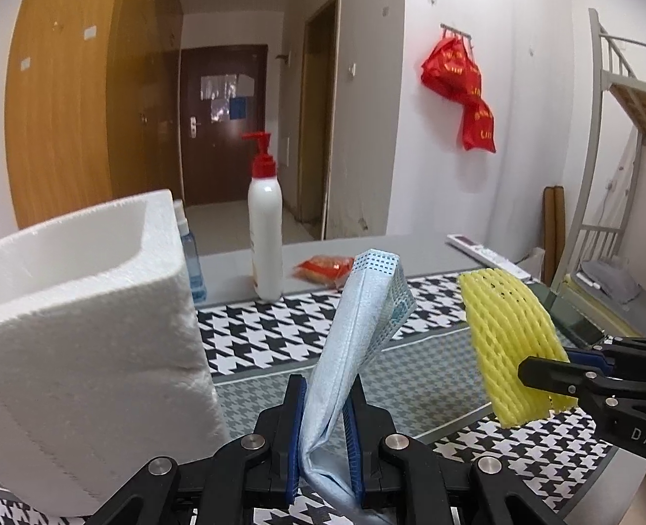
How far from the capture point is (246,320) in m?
0.336

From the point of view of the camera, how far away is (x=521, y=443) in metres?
0.186

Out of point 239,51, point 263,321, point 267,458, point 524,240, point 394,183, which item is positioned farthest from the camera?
point 239,51

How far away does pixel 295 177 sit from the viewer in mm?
2975

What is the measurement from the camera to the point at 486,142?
4.431ft

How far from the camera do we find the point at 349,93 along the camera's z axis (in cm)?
168.5

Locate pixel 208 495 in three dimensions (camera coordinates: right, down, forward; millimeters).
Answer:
(-26, 51, 50)

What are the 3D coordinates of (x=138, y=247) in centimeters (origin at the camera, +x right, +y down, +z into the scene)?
(-14.1, -1.6, 20.5)

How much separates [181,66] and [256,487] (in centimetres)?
403.4

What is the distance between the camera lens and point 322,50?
88.80 inches

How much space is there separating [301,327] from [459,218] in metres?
1.558

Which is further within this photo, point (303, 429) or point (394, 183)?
point (394, 183)

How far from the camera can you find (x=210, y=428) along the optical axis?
131mm

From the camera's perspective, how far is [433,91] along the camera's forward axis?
4.090 feet

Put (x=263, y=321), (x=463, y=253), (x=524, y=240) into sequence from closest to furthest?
(x=263, y=321) < (x=463, y=253) < (x=524, y=240)

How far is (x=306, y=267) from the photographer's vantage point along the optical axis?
16.73 inches

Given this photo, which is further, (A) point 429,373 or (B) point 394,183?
(B) point 394,183

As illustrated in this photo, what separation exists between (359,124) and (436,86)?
54.4 centimetres

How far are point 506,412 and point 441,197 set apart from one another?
1539 mm

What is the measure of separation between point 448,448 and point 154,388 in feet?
0.701

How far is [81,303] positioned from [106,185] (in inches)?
53.42

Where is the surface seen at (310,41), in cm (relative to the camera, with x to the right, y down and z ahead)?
(-10.9, -201.0, 221.7)

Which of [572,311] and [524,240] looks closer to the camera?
[572,311]
